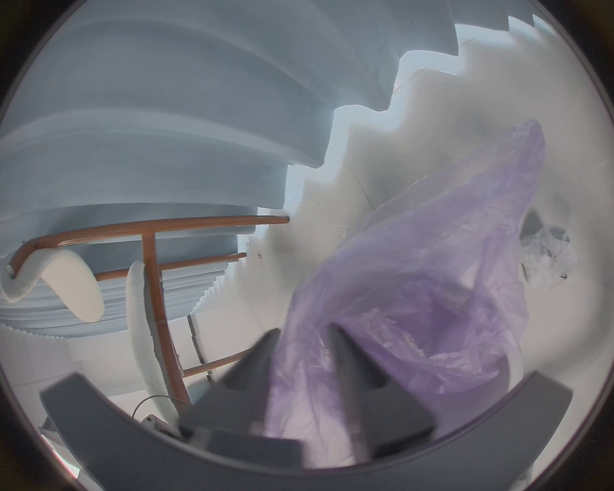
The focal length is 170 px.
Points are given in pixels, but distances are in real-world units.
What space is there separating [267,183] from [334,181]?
0.187 metres

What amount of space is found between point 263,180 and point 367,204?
28.0 centimetres

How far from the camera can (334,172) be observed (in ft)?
1.357

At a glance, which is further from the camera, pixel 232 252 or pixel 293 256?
pixel 232 252

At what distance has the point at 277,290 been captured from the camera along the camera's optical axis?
2.055 ft

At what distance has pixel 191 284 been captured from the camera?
33.90 inches

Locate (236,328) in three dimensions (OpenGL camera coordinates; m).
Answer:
(-0.476, -0.562, -1.002)

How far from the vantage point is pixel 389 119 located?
29.4 centimetres

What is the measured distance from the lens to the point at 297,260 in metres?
0.535

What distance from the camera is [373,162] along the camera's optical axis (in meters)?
0.338

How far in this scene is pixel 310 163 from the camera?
0.370 metres

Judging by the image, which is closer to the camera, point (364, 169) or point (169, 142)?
point (169, 142)

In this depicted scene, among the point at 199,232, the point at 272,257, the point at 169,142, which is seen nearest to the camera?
the point at 169,142

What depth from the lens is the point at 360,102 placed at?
0.266 m

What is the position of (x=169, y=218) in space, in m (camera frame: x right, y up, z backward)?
(-0.304, 0.061, -0.300)

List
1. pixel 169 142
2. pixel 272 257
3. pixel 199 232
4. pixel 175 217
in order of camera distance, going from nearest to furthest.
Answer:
1. pixel 169 142
2. pixel 175 217
3. pixel 199 232
4. pixel 272 257

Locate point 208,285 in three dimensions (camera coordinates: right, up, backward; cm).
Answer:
(-70.1, -28.7, -106.7)

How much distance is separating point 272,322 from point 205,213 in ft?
1.693

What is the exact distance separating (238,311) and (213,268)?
0.303 meters

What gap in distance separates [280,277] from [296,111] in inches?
20.32

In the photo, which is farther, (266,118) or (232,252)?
(232,252)

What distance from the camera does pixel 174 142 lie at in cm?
23.6

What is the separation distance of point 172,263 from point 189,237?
0.120 metres
